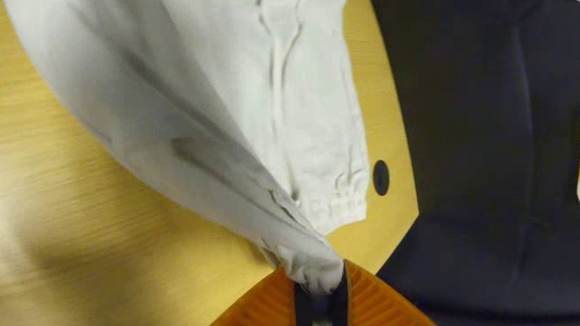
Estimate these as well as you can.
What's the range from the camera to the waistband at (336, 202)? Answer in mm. ~291 millimeters
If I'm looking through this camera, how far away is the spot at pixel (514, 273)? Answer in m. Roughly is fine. ~0.39 meters
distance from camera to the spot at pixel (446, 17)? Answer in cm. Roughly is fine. ~34 centimeters
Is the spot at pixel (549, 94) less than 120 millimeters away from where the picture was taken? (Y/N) N
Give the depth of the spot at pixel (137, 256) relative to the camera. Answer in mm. ~151 millimeters
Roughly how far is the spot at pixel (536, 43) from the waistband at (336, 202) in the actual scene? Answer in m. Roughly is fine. ~0.36 meters
